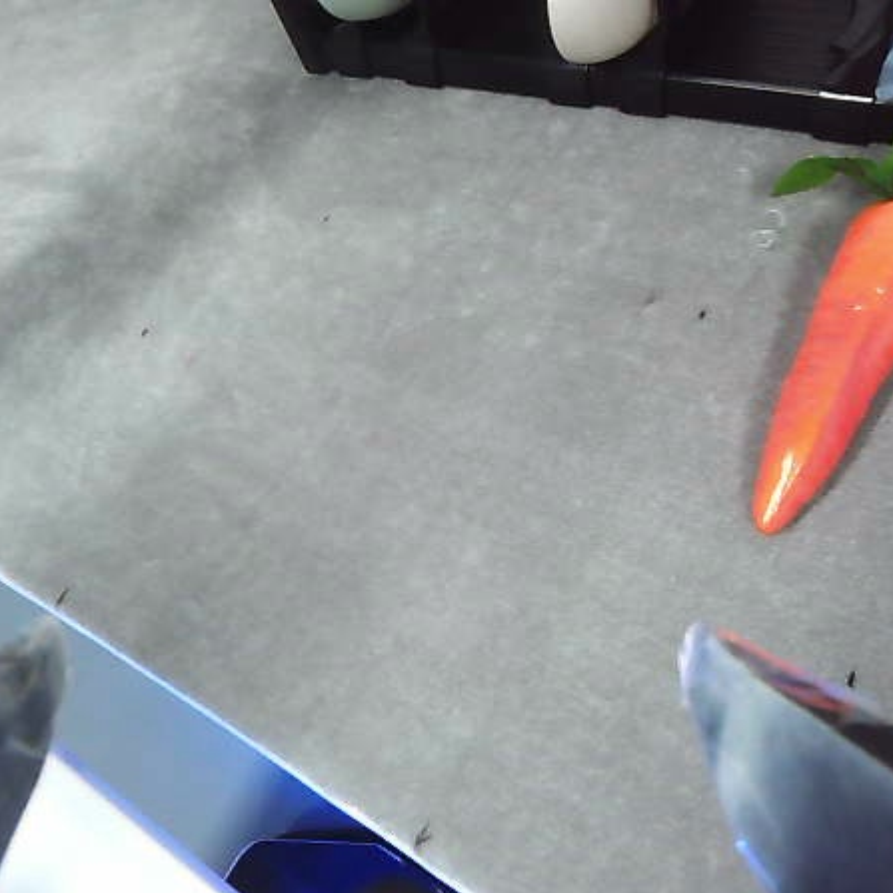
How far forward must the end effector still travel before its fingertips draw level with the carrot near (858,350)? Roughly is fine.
It's 21 cm.

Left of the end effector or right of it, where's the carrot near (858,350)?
My answer: right.

